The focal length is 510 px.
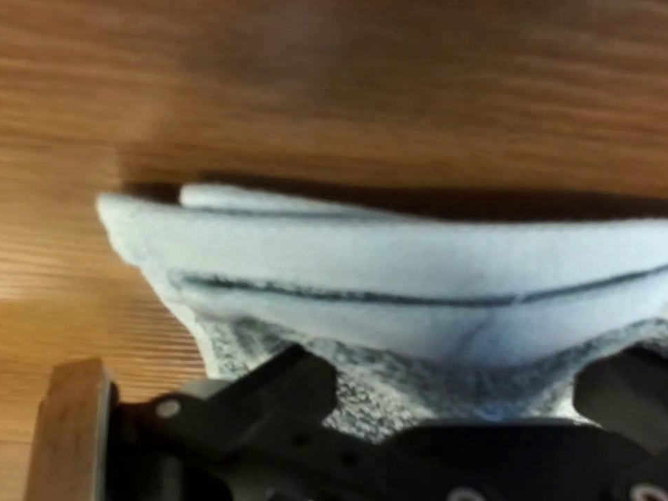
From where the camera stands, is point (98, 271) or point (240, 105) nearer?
point (240, 105)

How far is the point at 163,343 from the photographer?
156 mm

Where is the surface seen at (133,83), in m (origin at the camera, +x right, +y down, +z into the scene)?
(-0.035, -0.029, 0.092)

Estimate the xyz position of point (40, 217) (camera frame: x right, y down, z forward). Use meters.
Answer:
(-0.066, -0.007, 0.118)

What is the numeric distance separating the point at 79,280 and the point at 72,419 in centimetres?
4.9

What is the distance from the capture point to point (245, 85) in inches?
3.57

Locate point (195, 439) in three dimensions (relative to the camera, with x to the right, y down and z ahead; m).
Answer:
(-0.024, 0.033, 0.089)

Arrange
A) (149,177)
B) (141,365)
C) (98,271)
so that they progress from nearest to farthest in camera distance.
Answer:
(149,177), (98,271), (141,365)

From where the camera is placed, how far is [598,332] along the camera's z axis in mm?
119

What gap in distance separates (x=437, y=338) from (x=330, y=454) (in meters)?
0.050

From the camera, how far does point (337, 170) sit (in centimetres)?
10.3

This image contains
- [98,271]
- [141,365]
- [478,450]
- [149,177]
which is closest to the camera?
[478,450]

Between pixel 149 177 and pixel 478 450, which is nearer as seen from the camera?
pixel 478 450

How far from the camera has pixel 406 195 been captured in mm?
107

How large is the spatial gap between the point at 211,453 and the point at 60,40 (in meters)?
0.073

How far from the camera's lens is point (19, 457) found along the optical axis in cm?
23.0

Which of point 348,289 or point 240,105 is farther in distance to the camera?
point 348,289

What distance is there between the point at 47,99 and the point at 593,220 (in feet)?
0.366

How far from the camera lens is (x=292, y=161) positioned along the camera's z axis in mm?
102

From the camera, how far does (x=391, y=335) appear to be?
0.404ft

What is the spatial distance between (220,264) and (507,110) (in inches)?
2.65

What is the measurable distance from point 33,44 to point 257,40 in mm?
38

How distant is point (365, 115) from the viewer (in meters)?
0.093
